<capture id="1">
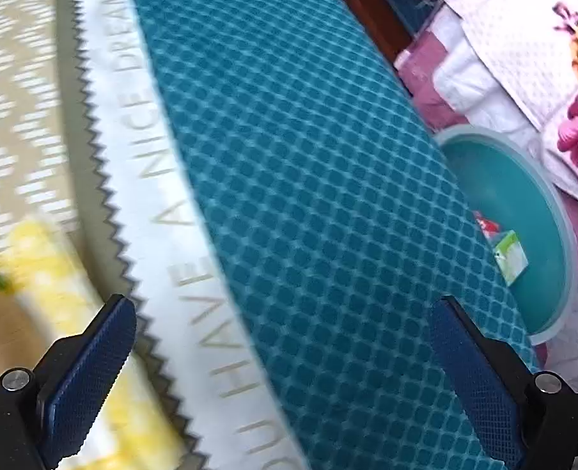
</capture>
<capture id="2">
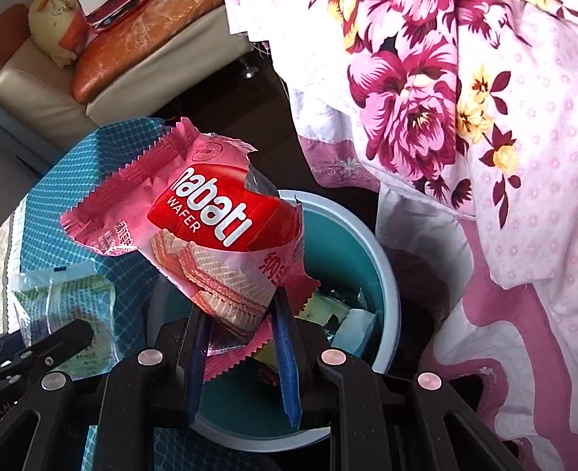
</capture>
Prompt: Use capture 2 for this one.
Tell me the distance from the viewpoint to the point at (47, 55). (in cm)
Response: 88.4 centimeters

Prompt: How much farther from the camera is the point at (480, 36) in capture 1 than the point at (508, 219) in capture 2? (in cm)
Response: 32.0 centimeters

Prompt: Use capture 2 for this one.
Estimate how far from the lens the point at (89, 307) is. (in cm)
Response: 17.3 centimeters

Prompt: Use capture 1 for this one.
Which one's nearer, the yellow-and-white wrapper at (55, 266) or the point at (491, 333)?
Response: the yellow-and-white wrapper at (55, 266)

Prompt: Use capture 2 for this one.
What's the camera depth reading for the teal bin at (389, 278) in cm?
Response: 23.9 centimeters

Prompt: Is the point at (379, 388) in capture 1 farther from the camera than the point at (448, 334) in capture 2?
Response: no

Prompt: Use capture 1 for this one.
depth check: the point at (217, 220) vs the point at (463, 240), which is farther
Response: the point at (463, 240)

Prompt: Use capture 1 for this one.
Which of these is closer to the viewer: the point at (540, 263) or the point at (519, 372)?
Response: the point at (519, 372)

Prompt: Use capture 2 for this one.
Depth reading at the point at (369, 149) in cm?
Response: 26.9 centimeters

